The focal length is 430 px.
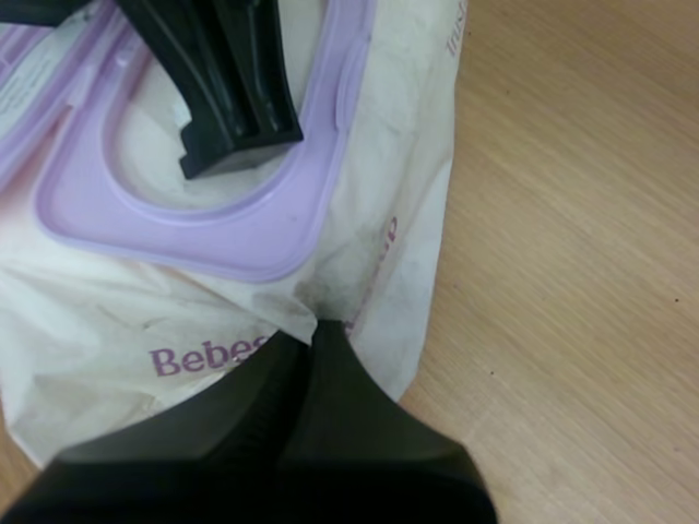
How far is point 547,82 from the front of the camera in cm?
18.9

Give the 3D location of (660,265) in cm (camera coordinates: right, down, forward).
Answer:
(11.5, 0.2, 16.0)

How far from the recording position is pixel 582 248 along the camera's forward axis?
0.531 feet

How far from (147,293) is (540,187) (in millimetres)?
147

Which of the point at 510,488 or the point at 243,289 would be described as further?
the point at 510,488

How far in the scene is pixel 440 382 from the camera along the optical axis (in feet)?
0.472

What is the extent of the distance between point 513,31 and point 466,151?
0.242 feet

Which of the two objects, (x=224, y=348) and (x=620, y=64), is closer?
(x=224, y=348)

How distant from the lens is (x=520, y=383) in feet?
0.473

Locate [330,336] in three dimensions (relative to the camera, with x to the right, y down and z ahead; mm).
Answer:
(-7, 20, 109)

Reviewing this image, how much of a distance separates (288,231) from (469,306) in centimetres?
7.7

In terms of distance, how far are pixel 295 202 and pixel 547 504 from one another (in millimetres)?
121

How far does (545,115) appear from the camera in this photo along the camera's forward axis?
18.3 centimetres

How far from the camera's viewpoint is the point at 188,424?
0.064 meters

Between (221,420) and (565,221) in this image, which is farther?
(565,221)

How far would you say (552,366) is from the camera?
147mm

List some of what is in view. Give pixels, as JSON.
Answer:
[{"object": "lid", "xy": [33, 76]}]

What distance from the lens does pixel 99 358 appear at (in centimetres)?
11.7
